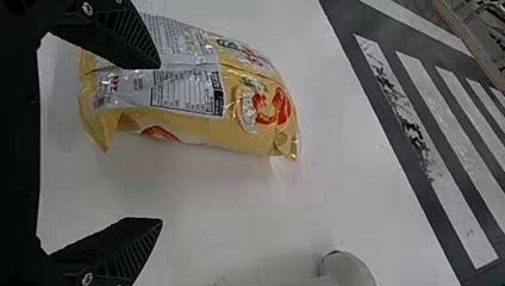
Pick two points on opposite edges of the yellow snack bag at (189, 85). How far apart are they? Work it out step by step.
Actual size ≈ 21.1 cm
Edges: (81, 80), (287, 90)
Size in pixels = √((287 - 81)² + (90 - 80)²) = 206 px
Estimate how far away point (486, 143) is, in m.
3.033
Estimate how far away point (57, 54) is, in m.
0.268
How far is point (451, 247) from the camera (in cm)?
172.4
